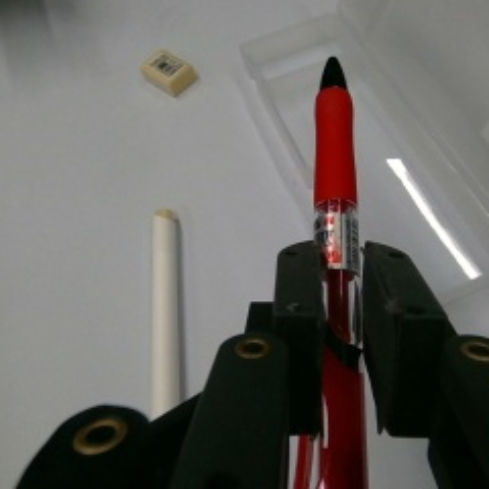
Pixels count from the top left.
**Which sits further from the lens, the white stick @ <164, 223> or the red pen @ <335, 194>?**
I'd go with the white stick.

